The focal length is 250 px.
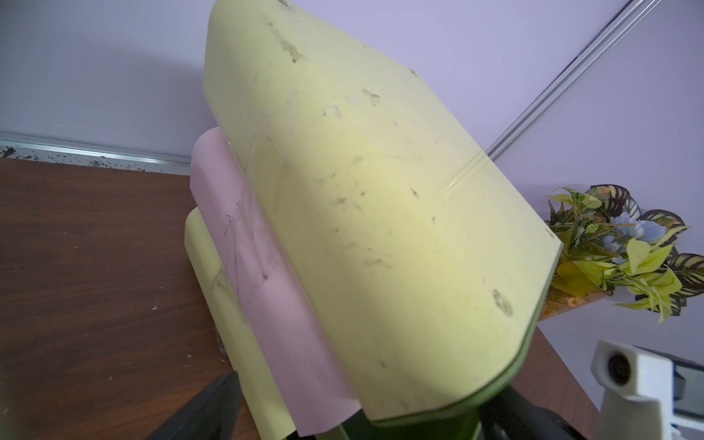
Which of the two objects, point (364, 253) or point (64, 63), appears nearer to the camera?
point (364, 253)

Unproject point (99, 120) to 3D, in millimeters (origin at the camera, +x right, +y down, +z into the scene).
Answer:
(-287, -125, 281)

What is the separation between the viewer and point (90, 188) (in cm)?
25.8

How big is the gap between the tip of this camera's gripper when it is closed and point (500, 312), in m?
0.06

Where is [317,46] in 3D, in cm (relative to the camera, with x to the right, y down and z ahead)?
(-1.8, -9.5, 13.1)

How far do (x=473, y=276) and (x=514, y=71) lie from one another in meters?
0.59

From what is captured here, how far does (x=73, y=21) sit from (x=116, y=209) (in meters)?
0.16

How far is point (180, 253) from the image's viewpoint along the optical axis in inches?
10.45

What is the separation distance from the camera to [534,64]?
1.657 ft

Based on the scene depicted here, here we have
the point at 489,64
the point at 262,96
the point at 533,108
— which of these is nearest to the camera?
the point at 262,96

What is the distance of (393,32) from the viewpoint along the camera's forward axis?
0.34 m

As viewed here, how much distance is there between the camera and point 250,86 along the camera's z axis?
0.378 feet

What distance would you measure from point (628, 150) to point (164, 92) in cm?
79.6

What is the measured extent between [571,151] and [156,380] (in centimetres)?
80.1

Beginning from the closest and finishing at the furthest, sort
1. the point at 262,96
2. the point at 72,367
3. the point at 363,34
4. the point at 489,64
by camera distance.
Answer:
the point at 262,96 < the point at 72,367 < the point at 363,34 < the point at 489,64

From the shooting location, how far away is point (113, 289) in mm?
218

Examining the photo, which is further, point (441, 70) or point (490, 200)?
point (441, 70)

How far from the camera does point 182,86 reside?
0.947 feet

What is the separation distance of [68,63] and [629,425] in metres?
0.53

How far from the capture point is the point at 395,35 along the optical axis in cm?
34.3

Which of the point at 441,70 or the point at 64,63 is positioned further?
the point at 441,70

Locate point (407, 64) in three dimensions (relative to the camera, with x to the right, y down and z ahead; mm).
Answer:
(88, -255, 390)

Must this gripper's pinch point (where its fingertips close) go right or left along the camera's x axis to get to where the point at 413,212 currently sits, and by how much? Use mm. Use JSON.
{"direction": "right", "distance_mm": 22}

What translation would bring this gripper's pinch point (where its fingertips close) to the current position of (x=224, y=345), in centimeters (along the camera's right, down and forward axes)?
(-11.2, 3.8, 12.1)

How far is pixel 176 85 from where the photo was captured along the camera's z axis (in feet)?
0.94

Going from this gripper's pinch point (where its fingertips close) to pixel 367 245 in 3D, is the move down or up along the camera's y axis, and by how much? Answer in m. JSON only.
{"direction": "up", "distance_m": 0.048}
